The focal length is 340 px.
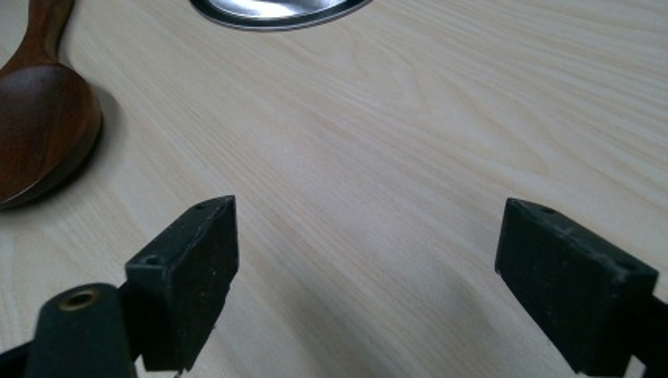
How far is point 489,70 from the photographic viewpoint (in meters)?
0.174

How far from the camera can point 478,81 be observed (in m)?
0.171

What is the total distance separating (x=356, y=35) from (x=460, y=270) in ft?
0.475

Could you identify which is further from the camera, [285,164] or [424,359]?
[285,164]

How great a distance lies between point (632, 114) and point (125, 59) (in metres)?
0.268

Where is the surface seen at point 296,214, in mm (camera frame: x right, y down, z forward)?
(-15, 11, 138)

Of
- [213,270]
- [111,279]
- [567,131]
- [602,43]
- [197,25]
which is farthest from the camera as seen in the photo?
[197,25]

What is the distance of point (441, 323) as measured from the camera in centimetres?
11.2

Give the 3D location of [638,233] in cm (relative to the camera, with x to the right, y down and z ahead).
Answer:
(11.0, 1.6, 12.2)

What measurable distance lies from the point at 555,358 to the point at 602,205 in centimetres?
6.3

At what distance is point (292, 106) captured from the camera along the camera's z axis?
0.563 feet

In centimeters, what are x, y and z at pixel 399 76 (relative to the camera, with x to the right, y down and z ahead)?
(3.4, -5.8, 17.7)

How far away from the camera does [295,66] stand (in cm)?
18.8

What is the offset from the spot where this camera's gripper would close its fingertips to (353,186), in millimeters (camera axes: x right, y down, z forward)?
(0, -7, 31)

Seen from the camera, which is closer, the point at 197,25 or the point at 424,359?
the point at 424,359

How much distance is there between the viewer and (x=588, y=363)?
0.214 ft

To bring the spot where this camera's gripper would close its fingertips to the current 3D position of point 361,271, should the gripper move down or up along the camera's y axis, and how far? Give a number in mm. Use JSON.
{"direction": "down", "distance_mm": 23}

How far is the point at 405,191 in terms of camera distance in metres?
0.140

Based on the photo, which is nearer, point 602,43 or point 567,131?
point 567,131

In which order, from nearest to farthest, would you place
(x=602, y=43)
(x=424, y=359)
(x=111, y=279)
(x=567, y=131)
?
(x=424, y=359) → (x=111, y=279) → (x=567, y=131) → (x=602, y=43)

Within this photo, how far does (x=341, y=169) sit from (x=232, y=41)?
4.62 inches

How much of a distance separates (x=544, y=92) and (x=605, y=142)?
3.6 cm

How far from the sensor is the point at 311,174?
149mm

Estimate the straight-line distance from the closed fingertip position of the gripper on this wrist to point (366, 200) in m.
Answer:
0.027

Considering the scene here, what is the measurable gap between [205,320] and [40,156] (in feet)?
0.460

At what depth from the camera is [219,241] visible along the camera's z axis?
0.079 m

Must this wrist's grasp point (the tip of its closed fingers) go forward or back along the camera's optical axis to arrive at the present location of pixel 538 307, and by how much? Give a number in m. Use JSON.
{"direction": "back", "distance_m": 0.034}
